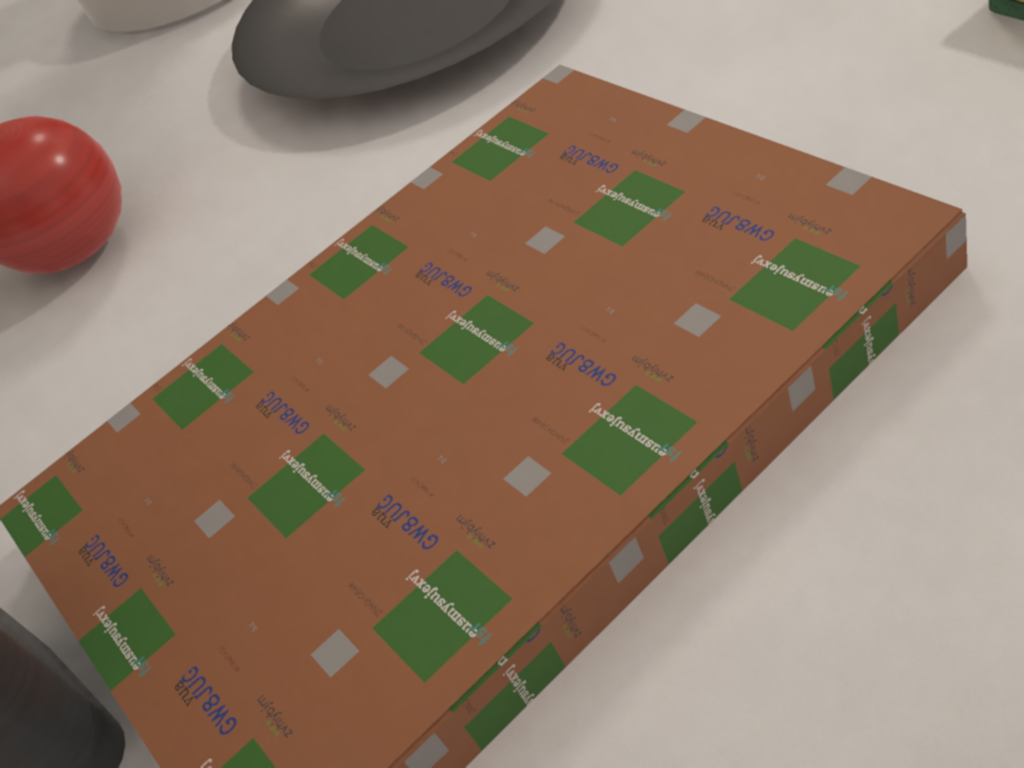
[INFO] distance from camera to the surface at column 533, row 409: 0.291 m
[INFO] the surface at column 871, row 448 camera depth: 0.276 m
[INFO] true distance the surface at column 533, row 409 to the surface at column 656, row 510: 0.048 m
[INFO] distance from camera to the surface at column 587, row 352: 0.299 m
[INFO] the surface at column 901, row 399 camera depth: 0.283 m
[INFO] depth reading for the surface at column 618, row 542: 0.256 m
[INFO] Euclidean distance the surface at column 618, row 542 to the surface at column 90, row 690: 0.152 m
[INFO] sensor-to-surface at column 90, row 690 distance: 0.302 m
